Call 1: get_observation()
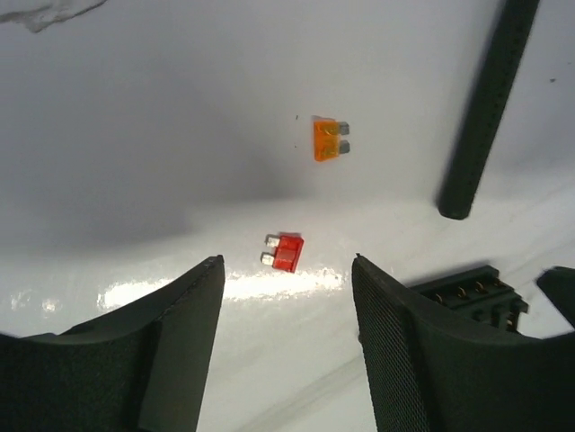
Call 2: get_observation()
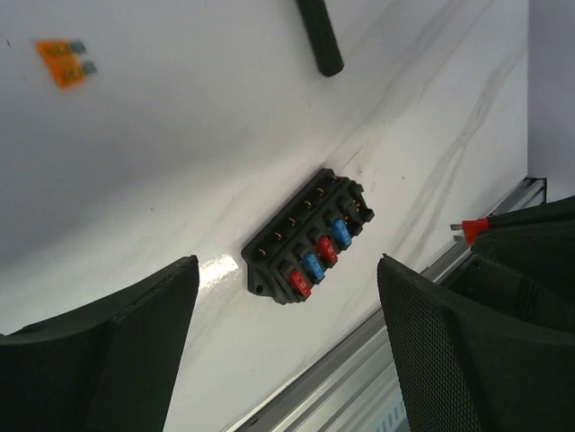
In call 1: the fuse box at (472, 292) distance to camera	22.3 cm
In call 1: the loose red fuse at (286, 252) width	1.8 cm
